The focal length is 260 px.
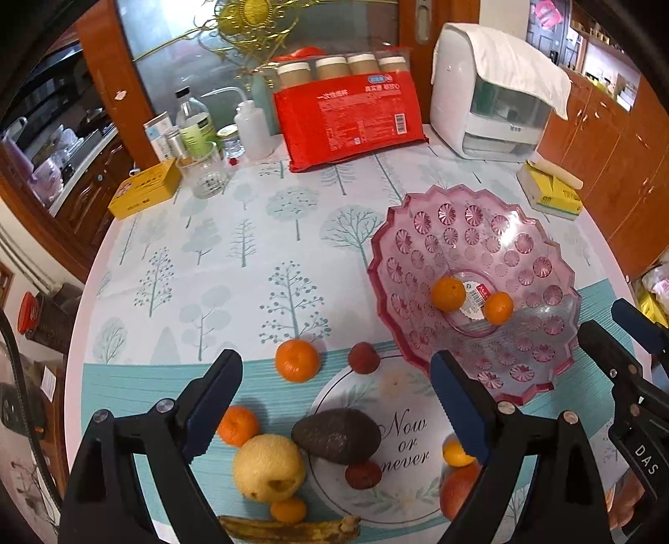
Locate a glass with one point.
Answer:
(205, 172)

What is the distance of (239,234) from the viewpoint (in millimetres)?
372

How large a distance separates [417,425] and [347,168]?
41.9 centimetres

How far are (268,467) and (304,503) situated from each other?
0.070 m

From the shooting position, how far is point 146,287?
33.7 cm

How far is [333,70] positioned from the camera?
1.062 ft

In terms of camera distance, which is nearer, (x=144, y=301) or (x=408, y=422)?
(x=408, y=422)

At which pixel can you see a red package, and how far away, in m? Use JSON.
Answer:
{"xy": [356, 121], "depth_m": 0.382}

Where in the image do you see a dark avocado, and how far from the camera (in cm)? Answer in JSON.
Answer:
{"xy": [337, 435], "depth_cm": 19.0}

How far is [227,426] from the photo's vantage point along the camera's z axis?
0.206 m

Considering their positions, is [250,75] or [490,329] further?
[250,75]

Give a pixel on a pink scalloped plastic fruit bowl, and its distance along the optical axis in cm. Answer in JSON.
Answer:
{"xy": [523, 234], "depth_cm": 28.2}

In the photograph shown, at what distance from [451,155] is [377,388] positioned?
0.475m

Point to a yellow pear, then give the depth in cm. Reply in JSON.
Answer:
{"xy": [268, 466], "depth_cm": 16.8}

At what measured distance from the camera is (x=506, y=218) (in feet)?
0.960

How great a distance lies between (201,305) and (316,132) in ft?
1.069

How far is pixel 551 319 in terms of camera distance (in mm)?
227

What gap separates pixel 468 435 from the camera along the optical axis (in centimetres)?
6.8

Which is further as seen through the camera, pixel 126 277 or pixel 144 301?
pixel 126 277

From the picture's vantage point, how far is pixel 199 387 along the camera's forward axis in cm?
7.9

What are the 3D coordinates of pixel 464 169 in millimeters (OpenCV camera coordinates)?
(262, -228, 428)

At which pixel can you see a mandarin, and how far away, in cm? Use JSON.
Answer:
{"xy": [297, 360], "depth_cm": 23.9}

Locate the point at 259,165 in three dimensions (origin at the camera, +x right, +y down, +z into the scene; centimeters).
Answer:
(-14.8, -23.8, 46.5)
